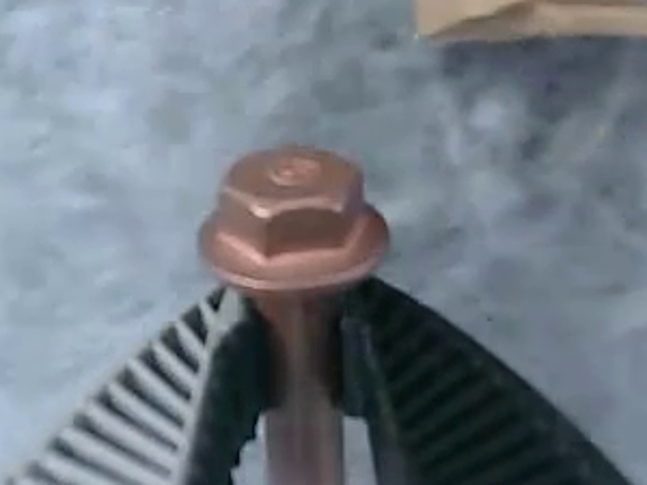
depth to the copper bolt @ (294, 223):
10.9 cm
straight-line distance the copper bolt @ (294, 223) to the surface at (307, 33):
4.8 cm
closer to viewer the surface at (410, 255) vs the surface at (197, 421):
the surface at (197, 421)
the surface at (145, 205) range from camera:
15.1 cm
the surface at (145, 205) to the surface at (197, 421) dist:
5.7 cm
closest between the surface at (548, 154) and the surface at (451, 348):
the surface at (451, 348)
